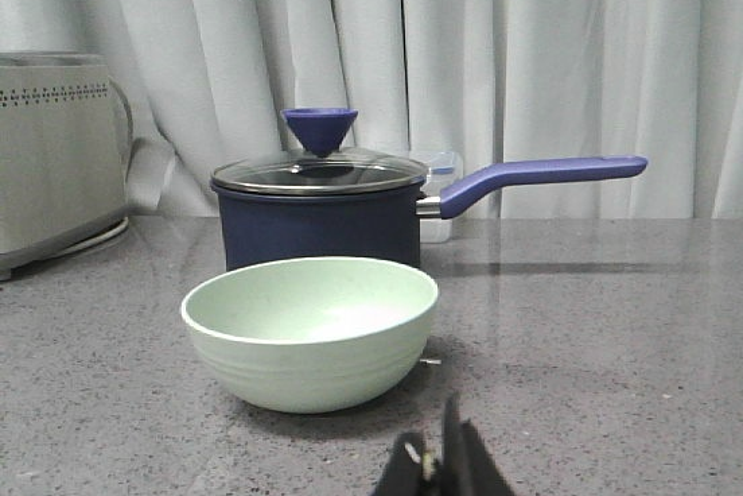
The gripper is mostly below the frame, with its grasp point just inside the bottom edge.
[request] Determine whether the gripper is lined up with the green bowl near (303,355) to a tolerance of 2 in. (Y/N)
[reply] N
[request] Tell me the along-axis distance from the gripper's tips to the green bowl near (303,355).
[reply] 17.6 cm
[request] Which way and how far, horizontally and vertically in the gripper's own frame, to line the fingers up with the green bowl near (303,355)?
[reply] 5.9 cm to the left, then 5.9 cm down
